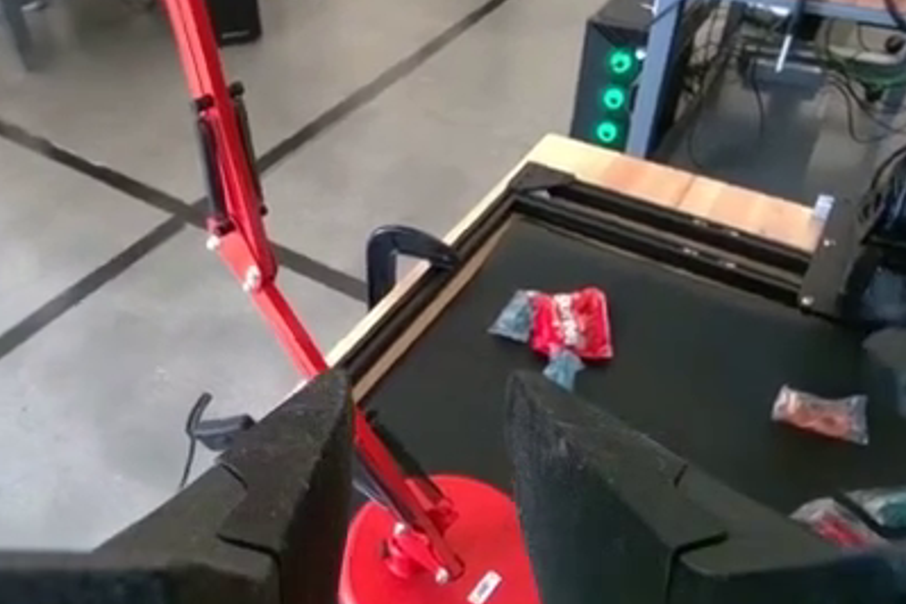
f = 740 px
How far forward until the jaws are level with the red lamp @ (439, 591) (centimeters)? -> roughly 28.7 cm
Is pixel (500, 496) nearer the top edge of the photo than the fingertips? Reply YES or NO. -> NO
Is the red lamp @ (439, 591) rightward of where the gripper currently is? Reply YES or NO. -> YES
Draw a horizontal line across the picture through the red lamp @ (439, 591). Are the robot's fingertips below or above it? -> above
